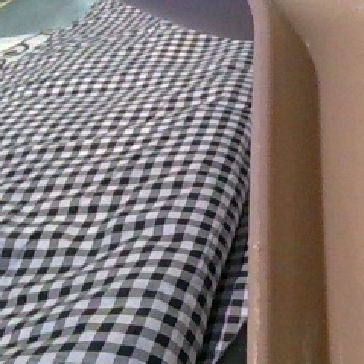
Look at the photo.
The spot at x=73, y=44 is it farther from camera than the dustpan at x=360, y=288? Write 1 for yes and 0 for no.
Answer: 1
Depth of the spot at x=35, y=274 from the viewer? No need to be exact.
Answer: 0.58 m from the camera.
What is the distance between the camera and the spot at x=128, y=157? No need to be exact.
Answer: About 0.69 m from the camera.
